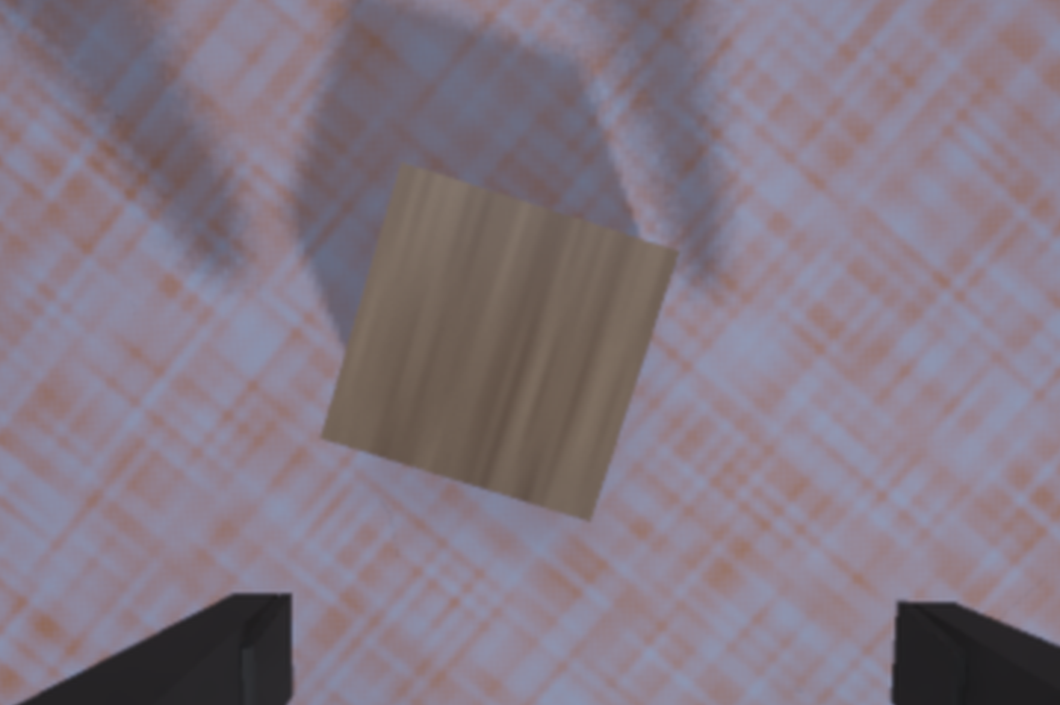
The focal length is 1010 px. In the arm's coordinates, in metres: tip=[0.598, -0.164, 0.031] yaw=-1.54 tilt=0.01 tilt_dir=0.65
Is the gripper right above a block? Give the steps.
Block: pixel (497, 343)
Going straight down, the gripper lands at: (574, 526)
Error right in the image ≈ -0.015 m
Error up in the image ≈ 0.041 m
Image right, in the arm's axes = (cos(yaw), sin(yaw)) = (cos(-1.54), sin(-1.54)) = (0.031, -1.000)
Image up, in the arm's axes = (-sin(yaw), cos(yaw)) = (1.000, 0.031)
Move = error right × image right + error up × image up = -0.015 × (0.031, -1.000) + 0.041 × (1.000, 0.031) = (0.041, 0.016) m
Target = tip + move = (0.598, -0.164) + (0.041, 0.016) = (0.639, -0.148) m
Length of the move = √(0.041² + 0.016²) = 0.044 m
Lined up (within 0.02 m)? 0.044 ≥ 0.02, so no
